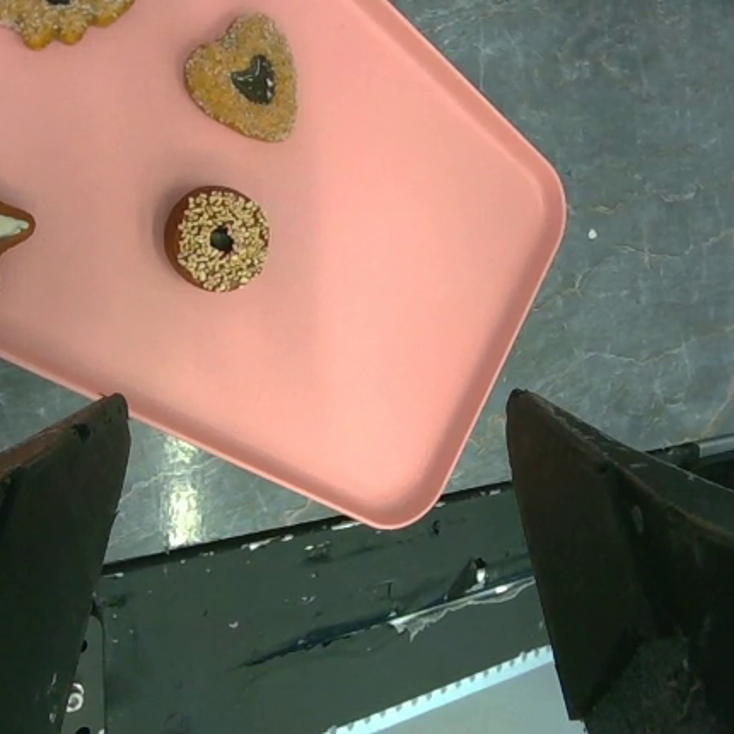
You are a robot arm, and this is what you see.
**How far should the brown cookie located at (239, 77) move left/right, up/down and forward/back, in the camera's frame, to reach where the sesame donut located at (217, 229) is?
[A] 0.9 cm left, 6.4 cm down and 0.1 cm forward
[B] 0.9 cm left, 6.4 cm up and 0.1 cm forward**
A

**Is the sesame donut thinner than 2 cm in width?
[A] Yes
[B] No**
B

